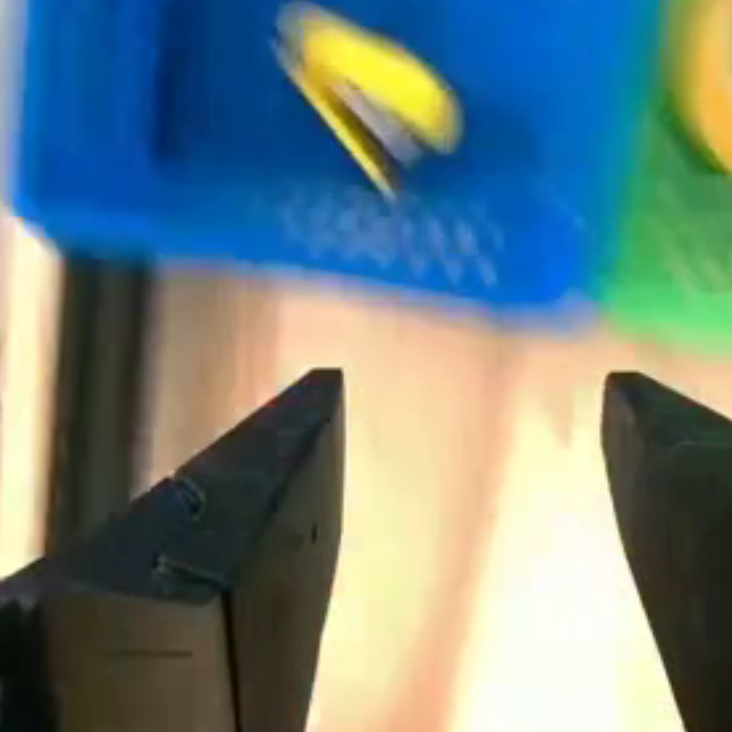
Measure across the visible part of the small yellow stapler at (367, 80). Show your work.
Physical span ≈ 2.4 cm
Edges: (322, 117), (404, 51)
Span in pixels = sqrt((404 - 322)^2 + (117 - 51)^2) = 105 px
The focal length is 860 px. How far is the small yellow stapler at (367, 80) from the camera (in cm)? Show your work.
Distance from the camera = focal length * physical span / span in pixels = 860 * 2.4 / 105 = 19.7 cm
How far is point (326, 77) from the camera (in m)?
0.20
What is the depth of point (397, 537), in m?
0.23
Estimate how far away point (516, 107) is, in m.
0.20
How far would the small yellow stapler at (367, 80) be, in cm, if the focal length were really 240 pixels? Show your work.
Distance from the camera = focal length * physical span / span in pixels = 240 * 2.4 / 105 = 5.5 cm
